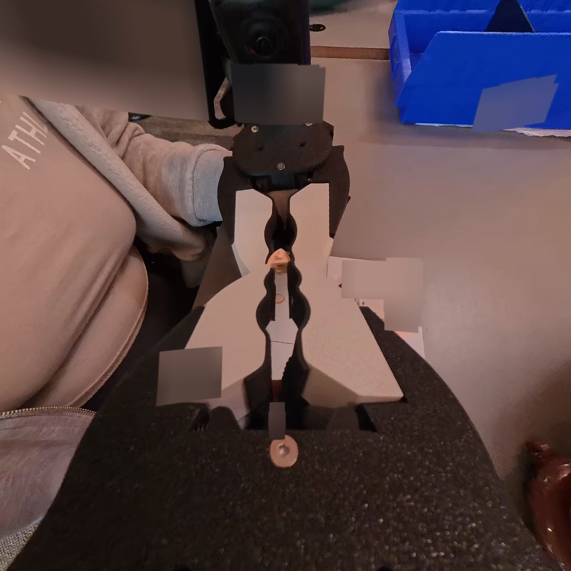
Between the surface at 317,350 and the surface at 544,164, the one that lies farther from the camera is the surface at 544,164.
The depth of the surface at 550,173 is 11.8 inches.
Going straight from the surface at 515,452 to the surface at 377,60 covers 23.1 inches.
